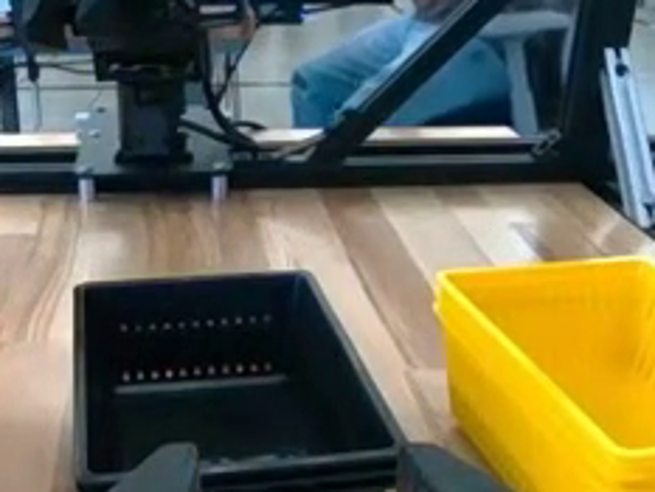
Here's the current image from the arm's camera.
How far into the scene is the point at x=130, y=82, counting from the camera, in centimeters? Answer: 71.9 cm.
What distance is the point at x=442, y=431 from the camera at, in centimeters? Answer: 45.2 cm.
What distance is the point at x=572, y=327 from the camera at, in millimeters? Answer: 476 mm.
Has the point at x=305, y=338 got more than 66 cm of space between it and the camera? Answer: No.
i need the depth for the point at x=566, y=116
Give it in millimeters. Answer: 817 mm.
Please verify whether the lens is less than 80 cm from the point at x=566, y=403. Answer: Yes.
